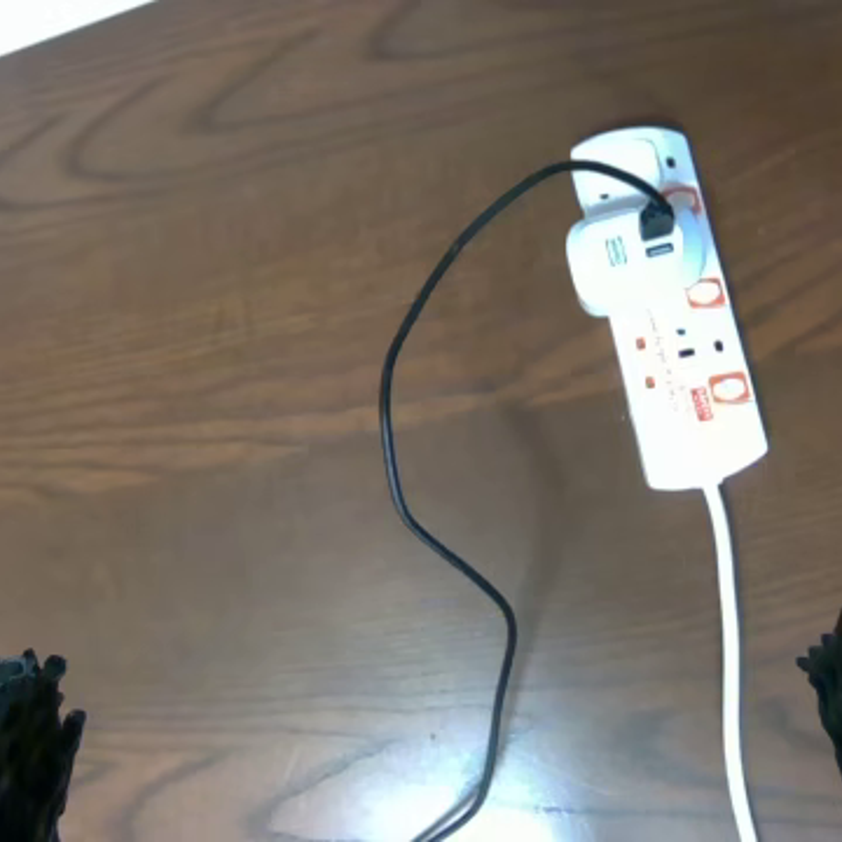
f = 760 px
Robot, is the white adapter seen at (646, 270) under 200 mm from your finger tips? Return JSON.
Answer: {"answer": false}
